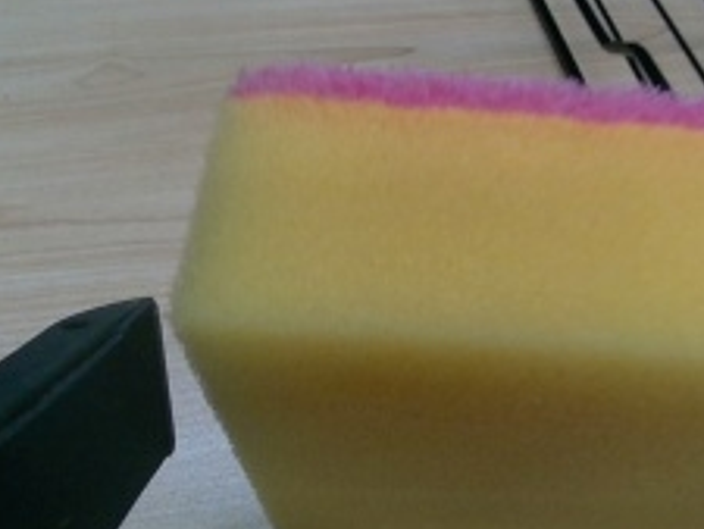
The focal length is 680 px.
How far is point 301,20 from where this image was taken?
252 millimetres

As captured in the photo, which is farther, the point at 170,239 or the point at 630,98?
the point at 170,239

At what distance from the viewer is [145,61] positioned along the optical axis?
240 mm

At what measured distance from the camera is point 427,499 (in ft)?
0.255

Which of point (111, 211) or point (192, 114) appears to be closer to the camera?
point (111, 211)

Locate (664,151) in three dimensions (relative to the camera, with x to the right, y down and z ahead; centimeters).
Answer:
(2.6, -0.9, 5.3)

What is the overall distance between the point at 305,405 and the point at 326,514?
3.4 cm

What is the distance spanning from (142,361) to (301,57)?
17.4 centimetres

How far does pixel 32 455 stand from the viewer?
0.067 metres

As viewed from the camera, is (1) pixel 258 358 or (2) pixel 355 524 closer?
(1) pixel 258 358

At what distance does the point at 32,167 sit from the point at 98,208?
0.027 metres

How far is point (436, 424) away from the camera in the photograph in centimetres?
5.9

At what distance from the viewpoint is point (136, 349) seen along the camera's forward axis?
0.086 m

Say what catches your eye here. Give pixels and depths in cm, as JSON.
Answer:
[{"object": "sponge", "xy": [580, 345], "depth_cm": 4.8}]

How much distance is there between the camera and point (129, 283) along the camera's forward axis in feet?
0.616

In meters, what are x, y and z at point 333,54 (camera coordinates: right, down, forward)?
(-0.006, -0.073, 0.240)

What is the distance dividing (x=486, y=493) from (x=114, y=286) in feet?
0.454

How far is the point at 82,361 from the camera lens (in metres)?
0.077
